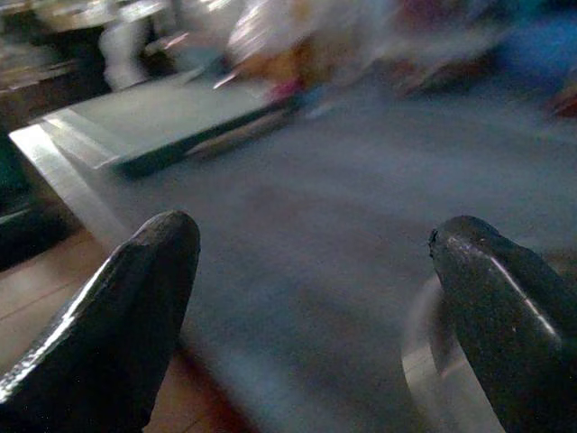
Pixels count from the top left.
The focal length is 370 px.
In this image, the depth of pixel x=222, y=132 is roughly 41 cm.
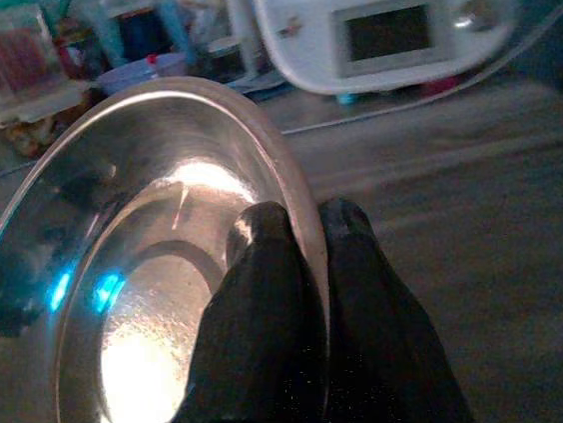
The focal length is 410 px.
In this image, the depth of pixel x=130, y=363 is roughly 15 cm.
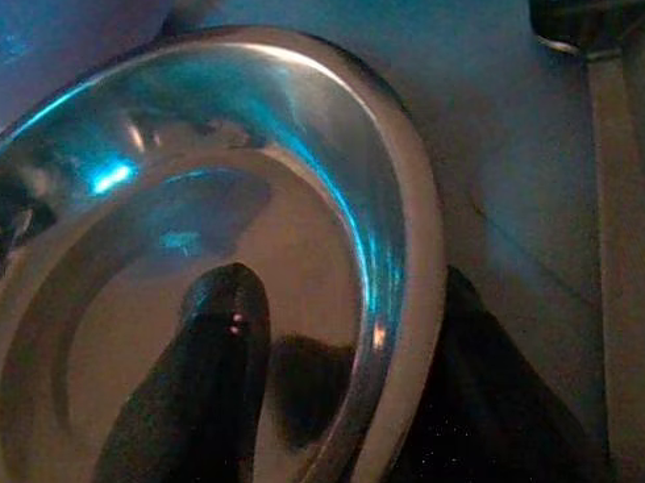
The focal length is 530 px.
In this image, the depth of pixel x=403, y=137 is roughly 10 cm.
